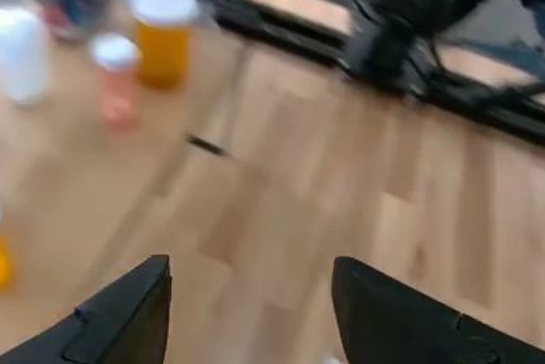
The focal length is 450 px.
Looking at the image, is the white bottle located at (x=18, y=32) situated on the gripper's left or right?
Left, no doubt.

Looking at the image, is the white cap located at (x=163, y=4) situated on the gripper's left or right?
Left, no doubt.

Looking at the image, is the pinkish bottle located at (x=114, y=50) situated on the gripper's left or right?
Left, no doubt.

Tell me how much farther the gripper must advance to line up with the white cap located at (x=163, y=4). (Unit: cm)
Around 25cm to go.

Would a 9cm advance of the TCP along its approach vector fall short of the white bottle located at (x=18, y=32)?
Yes

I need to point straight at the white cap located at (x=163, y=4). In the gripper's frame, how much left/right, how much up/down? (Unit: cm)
Shift 5cm to the left and 8cm up.

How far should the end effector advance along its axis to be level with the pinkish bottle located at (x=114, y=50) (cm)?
21cm from the fingertips.

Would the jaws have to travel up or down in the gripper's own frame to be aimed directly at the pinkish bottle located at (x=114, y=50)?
It's up.

